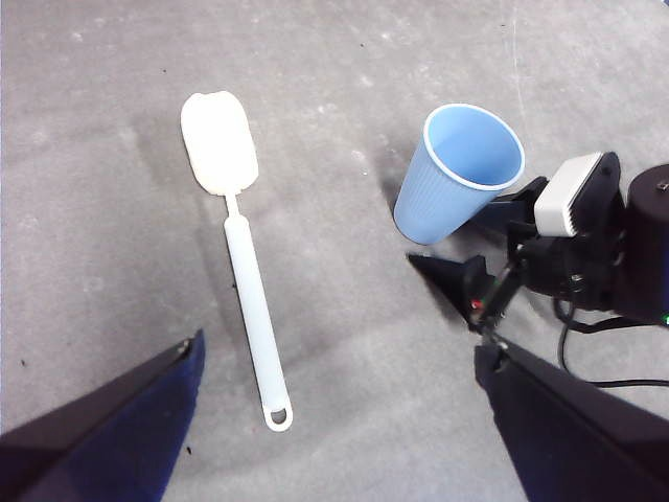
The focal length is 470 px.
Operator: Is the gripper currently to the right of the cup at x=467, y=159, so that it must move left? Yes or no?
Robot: No.
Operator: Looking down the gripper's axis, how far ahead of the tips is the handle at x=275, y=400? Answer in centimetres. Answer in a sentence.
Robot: To be level with the handle at x=275, y=400, the gripper must still advance 16.0 centimetres.
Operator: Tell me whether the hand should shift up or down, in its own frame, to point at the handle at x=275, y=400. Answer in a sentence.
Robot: In gripper coordinates, pointing straight at the handle at x=275, y=400 requires the gripper to move down.
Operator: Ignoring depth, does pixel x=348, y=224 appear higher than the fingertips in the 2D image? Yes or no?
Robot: Yes.
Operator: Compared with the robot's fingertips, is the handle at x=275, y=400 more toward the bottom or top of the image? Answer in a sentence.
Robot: The handle at x=275, y=400 is nearer the bottom of the image than the robot's fingertips.
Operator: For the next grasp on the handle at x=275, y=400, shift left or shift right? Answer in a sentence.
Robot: To line up with the handle at x=275, y=400, the gripper must shift left.
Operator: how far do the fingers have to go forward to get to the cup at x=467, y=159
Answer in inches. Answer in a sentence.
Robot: The along-axis distance from the fingertips to the cup at x=467, y=159 works out to 12.0 inches.
